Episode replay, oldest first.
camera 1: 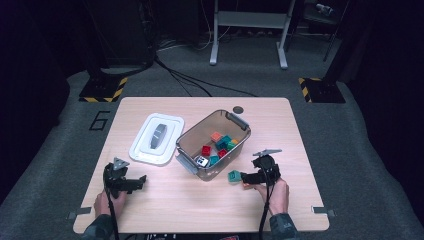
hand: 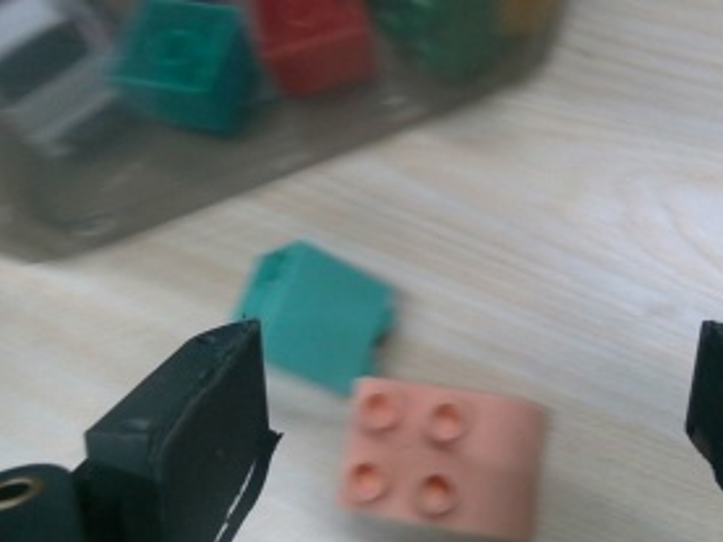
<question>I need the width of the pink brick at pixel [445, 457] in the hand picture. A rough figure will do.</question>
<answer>About 3 centimetres.</answer>
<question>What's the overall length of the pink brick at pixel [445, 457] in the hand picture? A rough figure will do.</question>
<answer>About 5 centimetres.</answer>
